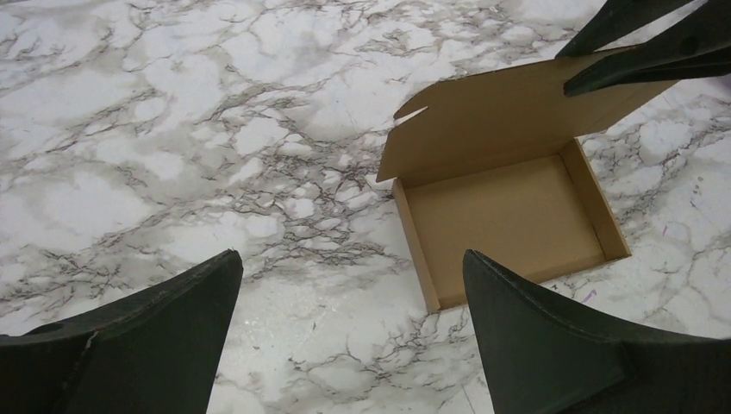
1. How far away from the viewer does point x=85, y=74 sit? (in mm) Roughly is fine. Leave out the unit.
418
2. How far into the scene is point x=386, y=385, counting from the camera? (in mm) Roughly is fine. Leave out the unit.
336
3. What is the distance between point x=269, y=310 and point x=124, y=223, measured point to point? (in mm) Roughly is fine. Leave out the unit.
171
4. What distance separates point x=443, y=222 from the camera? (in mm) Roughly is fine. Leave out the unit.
384
